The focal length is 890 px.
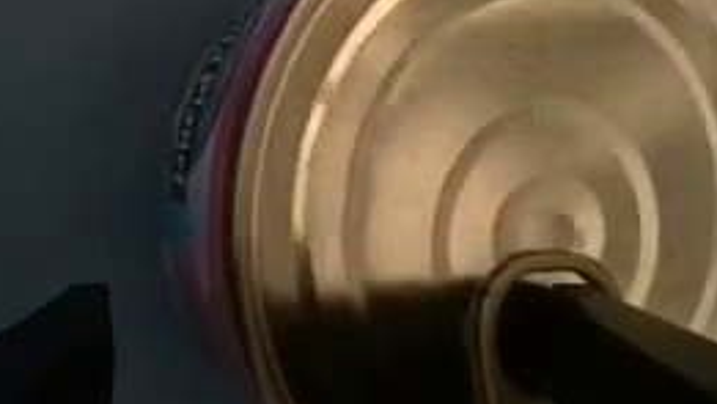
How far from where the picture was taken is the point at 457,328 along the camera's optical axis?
0.105m

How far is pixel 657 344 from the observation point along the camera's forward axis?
0.090m

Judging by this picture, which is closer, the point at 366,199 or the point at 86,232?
the point at 366,199

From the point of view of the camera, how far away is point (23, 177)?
124 mm

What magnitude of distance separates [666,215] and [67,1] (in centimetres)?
8.6

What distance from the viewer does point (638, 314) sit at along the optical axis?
9.8 centimetres

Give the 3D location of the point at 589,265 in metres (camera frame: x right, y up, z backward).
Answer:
(0.027, -0.007, -0.110)

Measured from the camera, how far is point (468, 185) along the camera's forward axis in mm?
104

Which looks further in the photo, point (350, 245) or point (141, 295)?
point (141, 295)

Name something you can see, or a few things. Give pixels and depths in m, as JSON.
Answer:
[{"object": "gold-topped can", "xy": [534, 202], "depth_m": 0.107}]

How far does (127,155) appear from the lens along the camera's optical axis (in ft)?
0.430

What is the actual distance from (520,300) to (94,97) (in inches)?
2.64

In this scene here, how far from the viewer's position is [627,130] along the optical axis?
112 mm

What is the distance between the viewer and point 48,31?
0.407 feet

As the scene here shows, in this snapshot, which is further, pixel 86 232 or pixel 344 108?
pixel 86 232

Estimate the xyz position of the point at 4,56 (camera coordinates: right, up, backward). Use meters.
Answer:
(-0.051, 0.021, -0.122)

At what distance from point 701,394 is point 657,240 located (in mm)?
38
